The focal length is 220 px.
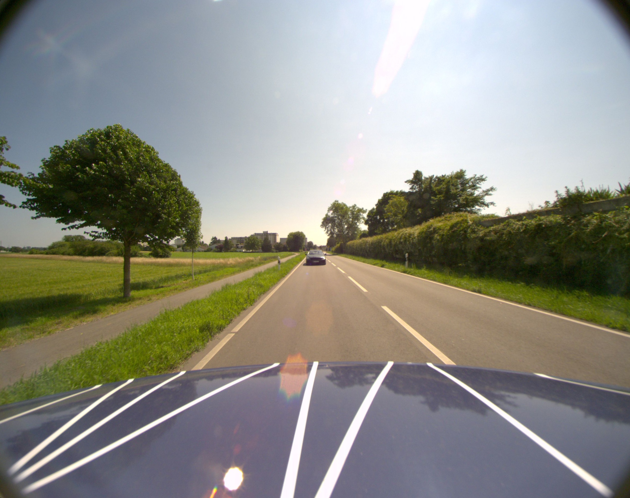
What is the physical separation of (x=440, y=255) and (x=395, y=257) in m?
8.58

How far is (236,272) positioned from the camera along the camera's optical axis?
21.8 m

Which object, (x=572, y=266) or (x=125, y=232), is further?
(x=125, y=232)

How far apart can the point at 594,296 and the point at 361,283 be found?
6722mm

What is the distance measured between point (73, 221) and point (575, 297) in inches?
706

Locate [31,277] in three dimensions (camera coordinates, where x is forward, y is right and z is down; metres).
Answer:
(22.08, -28.44, 2.56)

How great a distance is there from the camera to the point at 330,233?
60.0 metres

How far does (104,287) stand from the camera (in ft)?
45.6

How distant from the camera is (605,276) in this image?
566 centimetres

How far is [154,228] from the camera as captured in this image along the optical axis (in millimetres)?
10040

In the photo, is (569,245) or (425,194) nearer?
(569,245)

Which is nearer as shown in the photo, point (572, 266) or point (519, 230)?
point (572, 266)

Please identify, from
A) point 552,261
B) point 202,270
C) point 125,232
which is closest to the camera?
point 552,261

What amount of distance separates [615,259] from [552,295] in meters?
1.47

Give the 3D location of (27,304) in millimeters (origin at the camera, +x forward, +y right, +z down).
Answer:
(9861, -12889, 2354)

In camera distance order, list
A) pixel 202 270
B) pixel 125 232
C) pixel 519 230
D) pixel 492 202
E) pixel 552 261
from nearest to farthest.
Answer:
pixel 552 261 → pixel 519 230 → pixel 125 232 → pixel 202 270 → pixel 492 202

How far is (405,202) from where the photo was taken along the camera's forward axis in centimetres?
3185

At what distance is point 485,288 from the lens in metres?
7.80

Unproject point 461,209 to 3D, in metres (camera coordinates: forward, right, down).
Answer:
(26.12, 17.15, -4.88)

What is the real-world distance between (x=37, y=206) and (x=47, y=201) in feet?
1.63

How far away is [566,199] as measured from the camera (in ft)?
21.8

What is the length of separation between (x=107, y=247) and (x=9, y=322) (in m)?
81.0

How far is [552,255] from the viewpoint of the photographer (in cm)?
689
